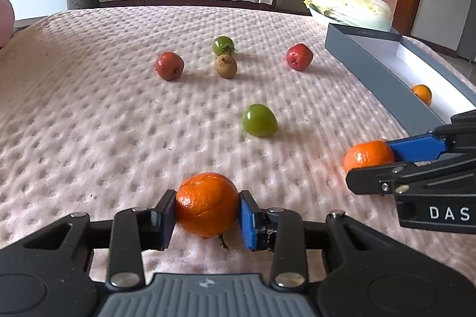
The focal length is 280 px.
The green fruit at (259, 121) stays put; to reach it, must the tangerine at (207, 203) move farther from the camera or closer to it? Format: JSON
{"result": "farther"}
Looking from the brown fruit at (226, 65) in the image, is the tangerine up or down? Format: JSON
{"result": "down"}
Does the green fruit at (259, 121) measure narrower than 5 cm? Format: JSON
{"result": true}
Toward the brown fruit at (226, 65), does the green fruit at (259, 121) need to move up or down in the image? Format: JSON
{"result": "up"}
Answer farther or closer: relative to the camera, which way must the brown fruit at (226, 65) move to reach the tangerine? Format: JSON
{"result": "closer"}
